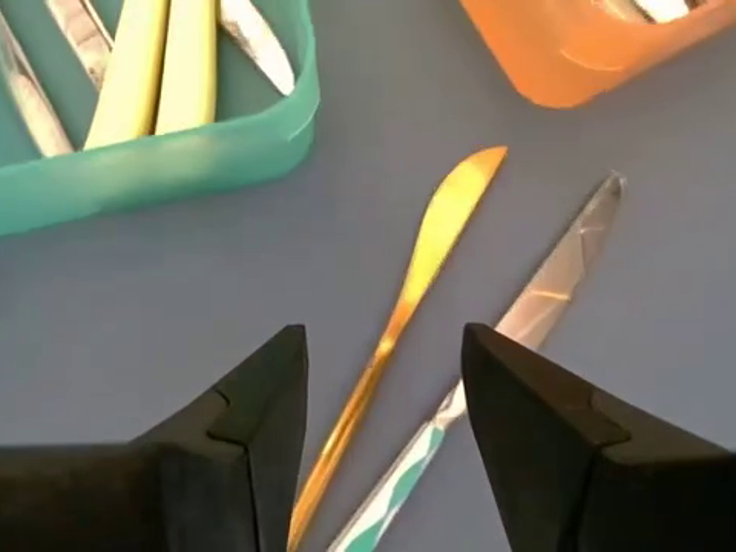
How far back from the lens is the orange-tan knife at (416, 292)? Estimated at 178 millimetres.
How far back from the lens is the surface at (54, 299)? Estimated at 181 millimetres.
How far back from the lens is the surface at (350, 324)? Estimated at 179 millimetres.
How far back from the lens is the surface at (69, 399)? Estimated at 177 millimetres.
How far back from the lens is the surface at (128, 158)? Estimated at 130 millimetres.
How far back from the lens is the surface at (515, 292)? Estimated at 179 millimetres.
